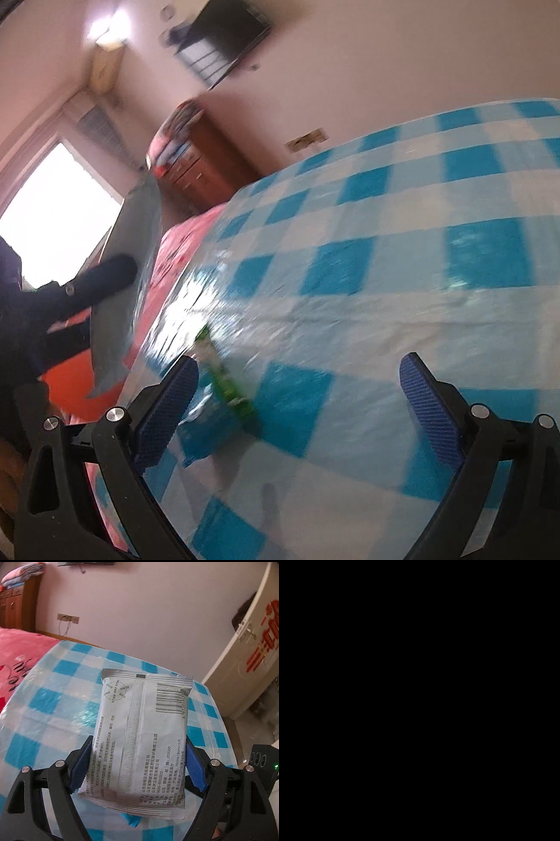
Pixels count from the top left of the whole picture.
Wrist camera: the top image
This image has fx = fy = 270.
Give the depth of the spot at (282, 158) relative to the camera. (in millimeters) Reply in plain English. The spot at (282, 158) appears at a camera distance of 1885mm.
Find how much deeper the spot at (220, 200) is than the spot at (203, 255) in this image. (in millimeters) Reply in plain English. The camera's distance to the spot at (220, 200) is greater than its distance to the spot at (203, 255) by 1884mm.
Could you estimate how far the spot at (463, 236) is from the camera? (in millimeters) Reply in plain English. The distance from the camera to the spot at (463, 236) comes out to 145mm.
What distance separates the spot at (484, 145) from the camera? (in millimeters) Reply in plain English. The distance from the camera to the spot at (484, 145) comes out to 176mm.
Check whether the spot at (150, 206) lies at a greater depth than the spot at (246, 309). (Y/N) N
